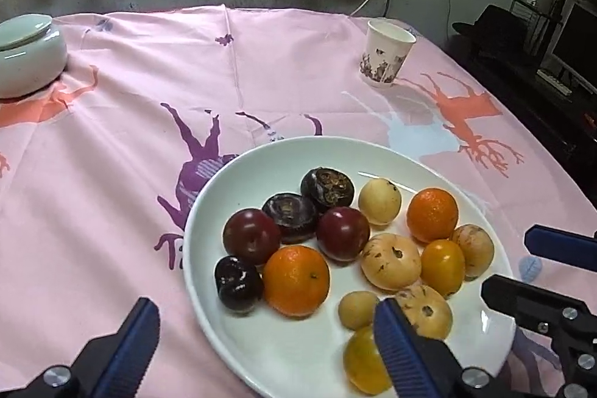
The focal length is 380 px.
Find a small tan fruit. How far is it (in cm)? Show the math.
Pixel: (357, 309)
Opposite edges: (349, 330), (362, 290)
Span in the image = sqrt((362 - 349)^2 + (330 - 290)^2) = 42 px
Physical span ≈ 2.8 cm
Distance from the camera = focal length * physical span / span in the image = 380 * 2.8 / 42 = 25.3 cm
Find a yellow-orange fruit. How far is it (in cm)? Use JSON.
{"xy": [364, 362], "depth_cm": 18.9}
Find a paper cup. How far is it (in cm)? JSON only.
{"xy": [388, 53], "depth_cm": 45.7}
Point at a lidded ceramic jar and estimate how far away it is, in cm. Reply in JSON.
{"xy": [20, 56], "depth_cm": 36.5}
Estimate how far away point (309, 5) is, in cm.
110.2
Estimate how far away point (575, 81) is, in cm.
106.3
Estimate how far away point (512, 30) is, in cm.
98.1
